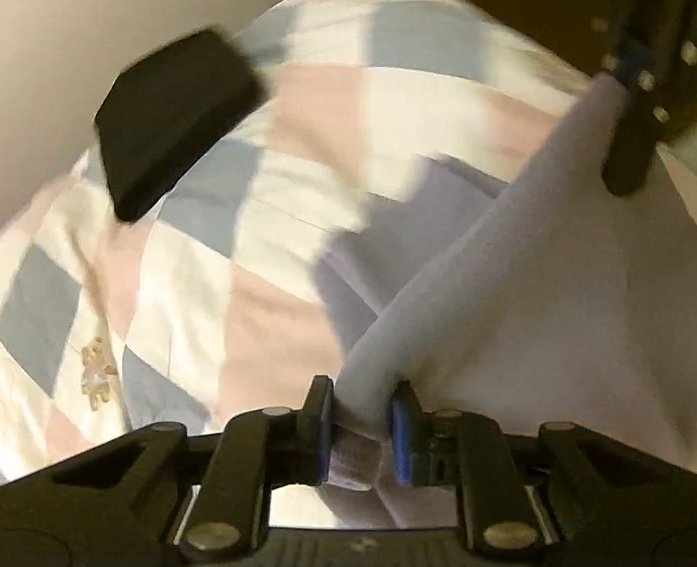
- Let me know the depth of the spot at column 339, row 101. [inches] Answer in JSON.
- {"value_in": 18.7}
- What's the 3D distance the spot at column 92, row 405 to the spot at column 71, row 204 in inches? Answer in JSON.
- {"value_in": 12.8}
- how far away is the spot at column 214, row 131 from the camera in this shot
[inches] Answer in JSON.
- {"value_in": 21.3}
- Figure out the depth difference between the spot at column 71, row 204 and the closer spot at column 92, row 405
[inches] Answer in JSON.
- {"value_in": 7.3}
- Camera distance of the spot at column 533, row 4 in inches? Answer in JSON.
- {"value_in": 51.8}
